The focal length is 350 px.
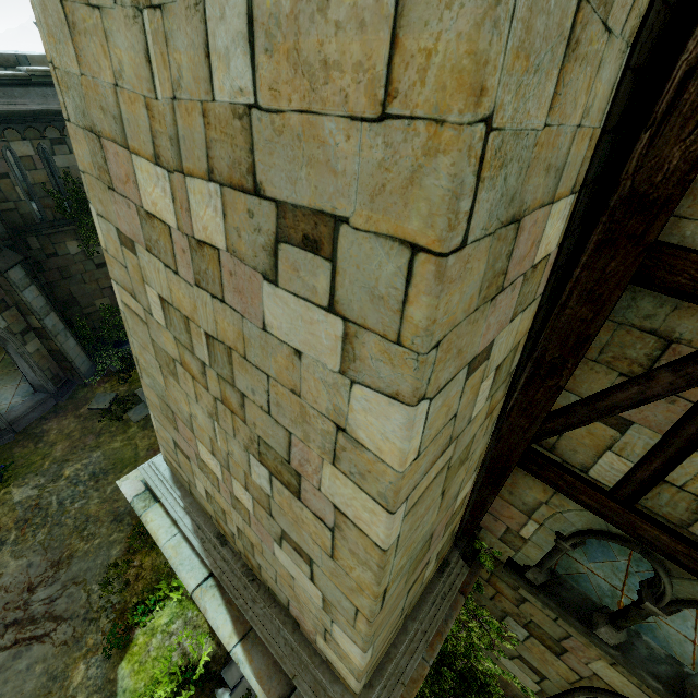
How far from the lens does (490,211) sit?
1.29 meters

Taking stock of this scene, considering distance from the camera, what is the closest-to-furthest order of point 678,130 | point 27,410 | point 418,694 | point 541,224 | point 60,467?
point 541,224 → point 678,130 → point 418,694 → point 60,467 → point 27,410

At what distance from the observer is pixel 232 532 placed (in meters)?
4.64

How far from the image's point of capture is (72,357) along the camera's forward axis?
1422cm

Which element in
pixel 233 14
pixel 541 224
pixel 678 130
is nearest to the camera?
pixel 233 14

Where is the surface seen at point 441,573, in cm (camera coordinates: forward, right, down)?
(485, 128, 312)

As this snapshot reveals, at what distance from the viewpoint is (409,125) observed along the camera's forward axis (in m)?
1.06

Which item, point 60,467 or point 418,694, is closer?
point 418,694

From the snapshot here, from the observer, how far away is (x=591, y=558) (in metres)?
5.52

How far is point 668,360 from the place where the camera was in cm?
275

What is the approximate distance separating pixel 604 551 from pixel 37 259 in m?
19.2

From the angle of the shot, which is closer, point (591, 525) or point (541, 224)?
point (541, 224)

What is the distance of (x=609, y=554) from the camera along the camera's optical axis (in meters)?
5.59

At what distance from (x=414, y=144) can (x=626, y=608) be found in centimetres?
570

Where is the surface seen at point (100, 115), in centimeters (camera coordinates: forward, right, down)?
(243, -173, -163)

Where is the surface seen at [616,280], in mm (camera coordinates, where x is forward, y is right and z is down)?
(2584, 1982, -505)

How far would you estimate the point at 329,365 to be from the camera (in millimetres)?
1802

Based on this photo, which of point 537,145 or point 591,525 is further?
point 591,525

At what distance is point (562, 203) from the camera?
208 centimetres

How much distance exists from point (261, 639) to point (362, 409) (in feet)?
14.9

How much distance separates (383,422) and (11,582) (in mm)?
13166

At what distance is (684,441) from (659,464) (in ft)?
1.11

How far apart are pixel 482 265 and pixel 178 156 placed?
1.78 meters
